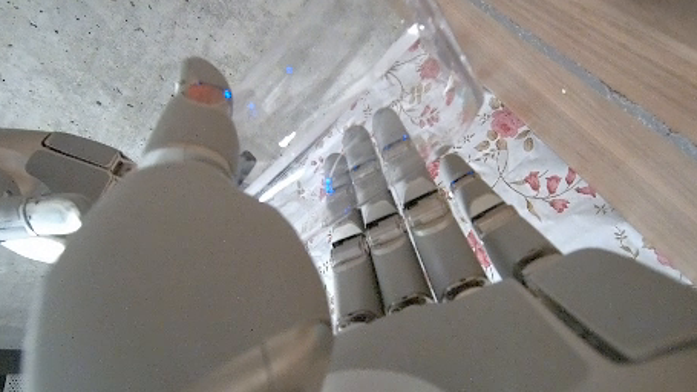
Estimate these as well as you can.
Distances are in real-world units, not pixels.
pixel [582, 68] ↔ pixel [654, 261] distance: 282 mm
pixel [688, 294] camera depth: 57 mm
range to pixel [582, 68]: 250 mm
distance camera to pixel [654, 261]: 390 mm
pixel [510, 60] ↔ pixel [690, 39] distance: 249 mm
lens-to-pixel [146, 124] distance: 775 mm
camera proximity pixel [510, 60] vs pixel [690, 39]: pixel [690, 39]
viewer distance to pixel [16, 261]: 860 mm
